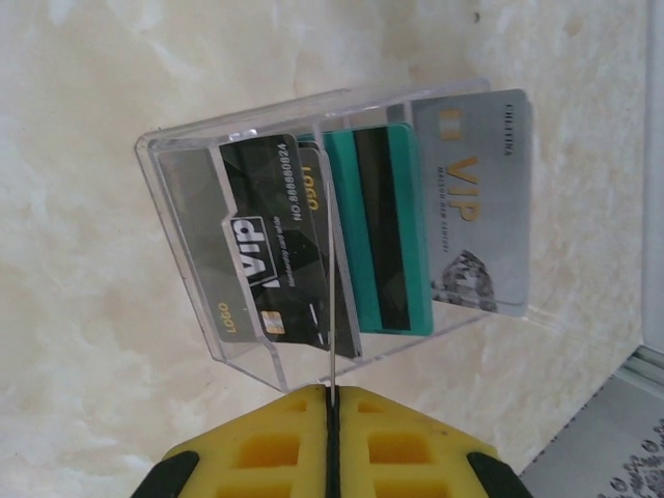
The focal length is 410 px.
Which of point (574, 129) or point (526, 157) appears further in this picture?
point (574, 129)

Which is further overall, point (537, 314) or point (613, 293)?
point (613, 293)

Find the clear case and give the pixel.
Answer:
(187,218)

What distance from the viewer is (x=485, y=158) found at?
153mm

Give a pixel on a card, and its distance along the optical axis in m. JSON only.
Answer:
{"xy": [322, 291], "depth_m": 0.157}

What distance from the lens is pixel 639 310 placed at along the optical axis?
1.421 feet

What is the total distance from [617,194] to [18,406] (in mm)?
420

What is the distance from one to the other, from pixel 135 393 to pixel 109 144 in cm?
10.6

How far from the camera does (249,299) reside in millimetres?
166

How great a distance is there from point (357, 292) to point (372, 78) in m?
0.10

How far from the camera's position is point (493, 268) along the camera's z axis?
17.2 cm

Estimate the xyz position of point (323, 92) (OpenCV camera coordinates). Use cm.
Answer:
(-0.4, -7.2, 18.3)

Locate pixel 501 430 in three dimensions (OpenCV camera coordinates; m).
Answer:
(0.148, 0.154, 0.354)

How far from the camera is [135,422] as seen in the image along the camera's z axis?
0.18m

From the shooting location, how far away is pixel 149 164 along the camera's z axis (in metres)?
0.16

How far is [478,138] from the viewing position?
0.496 feet

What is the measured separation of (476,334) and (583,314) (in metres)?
0.15

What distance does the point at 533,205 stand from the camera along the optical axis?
285 millimetres

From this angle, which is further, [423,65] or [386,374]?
[386,374]
